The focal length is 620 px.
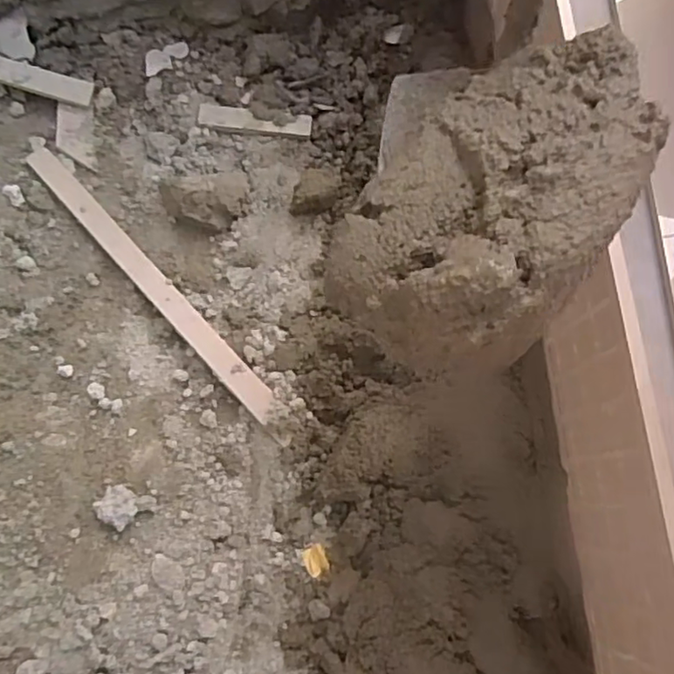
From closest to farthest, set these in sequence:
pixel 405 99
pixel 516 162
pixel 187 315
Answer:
pixel 516 162 → pixel 405 99 → pixel 187 315

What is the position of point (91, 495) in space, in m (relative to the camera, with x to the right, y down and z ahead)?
(-0.163, 0.105, 0.409)

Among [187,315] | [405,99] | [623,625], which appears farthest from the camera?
[187,315]

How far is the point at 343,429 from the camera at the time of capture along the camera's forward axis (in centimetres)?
41.3

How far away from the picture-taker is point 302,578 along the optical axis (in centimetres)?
39.8

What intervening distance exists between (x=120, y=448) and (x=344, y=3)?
1.227ft

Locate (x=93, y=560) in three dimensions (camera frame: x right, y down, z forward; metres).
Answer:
(-0.155, 0.142, 0.393)

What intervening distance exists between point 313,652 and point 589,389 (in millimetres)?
230

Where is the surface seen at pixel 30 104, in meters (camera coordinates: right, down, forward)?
(-0.237, -0.180, 0.478)

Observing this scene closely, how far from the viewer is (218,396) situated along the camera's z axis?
0.432 meters

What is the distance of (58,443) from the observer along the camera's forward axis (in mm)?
408

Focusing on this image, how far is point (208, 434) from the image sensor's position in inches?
16.80

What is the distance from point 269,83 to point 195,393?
251 mm

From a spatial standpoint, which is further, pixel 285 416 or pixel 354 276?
pixel 285 416

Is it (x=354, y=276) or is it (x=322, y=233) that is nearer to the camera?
(x=354, y=276)

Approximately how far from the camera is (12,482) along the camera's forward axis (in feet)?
1.305

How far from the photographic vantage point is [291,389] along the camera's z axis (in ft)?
1.380

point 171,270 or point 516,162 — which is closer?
point 516,162

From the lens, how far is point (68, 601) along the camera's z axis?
38.1cm

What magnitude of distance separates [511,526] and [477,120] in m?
0.268

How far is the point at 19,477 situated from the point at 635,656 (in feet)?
1.215

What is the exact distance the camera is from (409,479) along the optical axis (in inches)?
15.77

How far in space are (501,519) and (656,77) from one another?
0.473m
